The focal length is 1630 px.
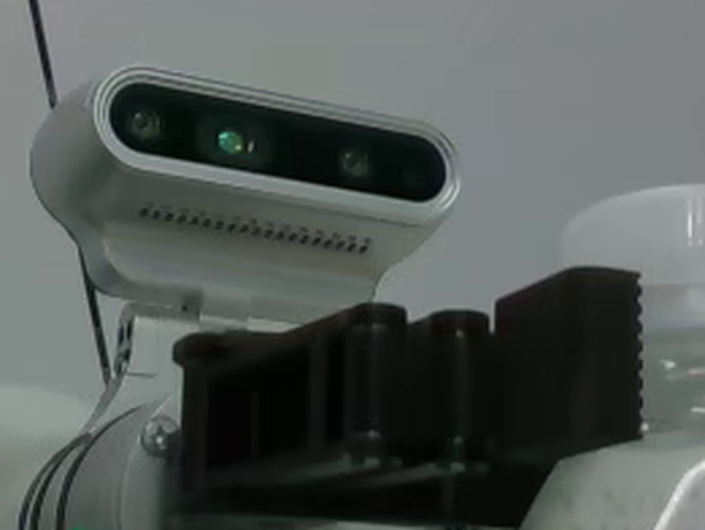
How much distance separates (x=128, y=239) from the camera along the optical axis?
1.118ft

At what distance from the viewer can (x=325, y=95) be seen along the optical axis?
0.801 meters

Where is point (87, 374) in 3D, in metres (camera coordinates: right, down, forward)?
(-0.128, 0.053, 0.782)

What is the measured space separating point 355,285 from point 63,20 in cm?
44.3

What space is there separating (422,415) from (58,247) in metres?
0.619

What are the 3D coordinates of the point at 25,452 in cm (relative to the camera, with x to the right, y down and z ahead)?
(-9.2, 5.3, 45.6)

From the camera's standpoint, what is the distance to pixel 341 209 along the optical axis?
1.132 feet

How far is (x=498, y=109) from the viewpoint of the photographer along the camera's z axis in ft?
2.698

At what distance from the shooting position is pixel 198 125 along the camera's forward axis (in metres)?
0.334

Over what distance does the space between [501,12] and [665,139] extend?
0.107 m

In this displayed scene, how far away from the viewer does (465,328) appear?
0.584ft

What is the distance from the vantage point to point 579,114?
83.2cm

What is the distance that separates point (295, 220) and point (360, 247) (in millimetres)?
19

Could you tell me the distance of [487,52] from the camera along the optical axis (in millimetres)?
820

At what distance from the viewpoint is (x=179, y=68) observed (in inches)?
30.98

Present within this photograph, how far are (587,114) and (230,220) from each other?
0.516 metres

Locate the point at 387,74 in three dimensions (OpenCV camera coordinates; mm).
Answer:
(17, -93, 809)
